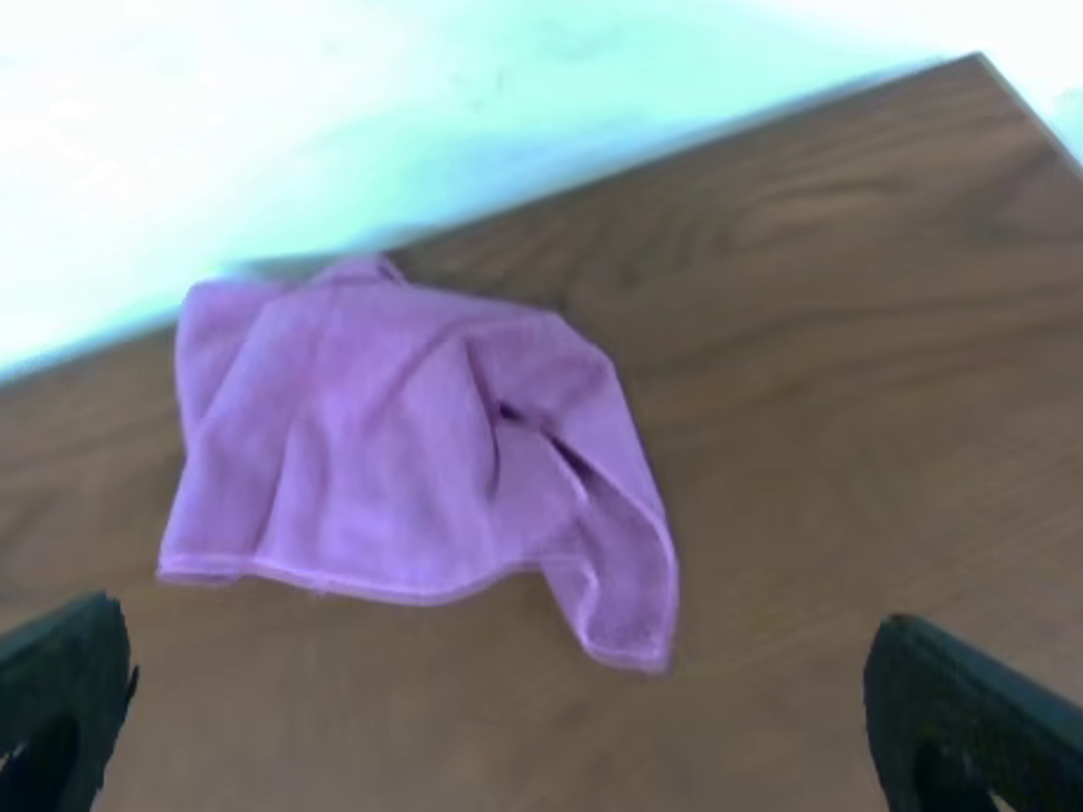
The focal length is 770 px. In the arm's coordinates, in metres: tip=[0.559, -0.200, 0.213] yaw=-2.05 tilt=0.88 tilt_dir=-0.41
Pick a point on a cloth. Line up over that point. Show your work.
Cloth: pixel (416, 456)
Where the gripper would land: (546, 724)
Gap right in the image ≈ -0.052 m
Gap up in the image ≈ 0.102 m
Image right, in the arm's axes = (cos(yaw), sin(yaw)) = (cos(-2.05), sin(-2.05)) = (-0.461, -0.887)
Image up, in the arm's axes = (-sin(yaw), cos(yaw)) = (0.887, -0.461)
Move = gap right × image right + gap up × image up = -0.052 × (-0.461, -0.887) + 0.102 × (0.887, -0.461) = (0.114, -0.001) m
New position = tip + move = (0.559, -0.200) + (0.114, -0.001) = (0.673, -0.201) m
Distance to move = √(0.114² + (-0.001)²) = 0.114 m
Lined up before the move (within 0.02 m)? 0.114 ≥ 0.02, so no
